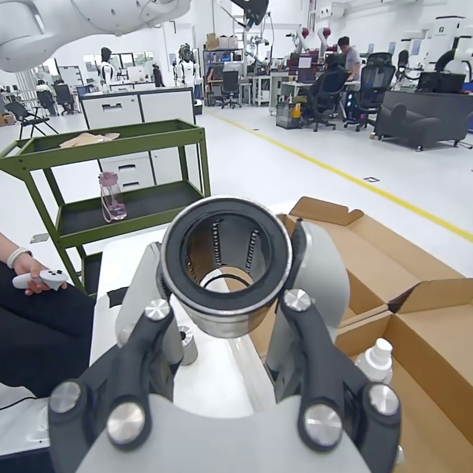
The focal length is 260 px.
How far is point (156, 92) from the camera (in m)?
1.629
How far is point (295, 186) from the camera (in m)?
2.409
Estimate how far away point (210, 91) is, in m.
5.770
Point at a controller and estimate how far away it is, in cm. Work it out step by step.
Position in the image: (53, 278)
Endpoints: (12, 280), (66, 280)
Apparent size = 66 - 12 = 54 px
Real size ≈ 12.9 cm
Depth = focal length * real size / apparent size = 260 * 12.9 / 54 = 62.1 cm
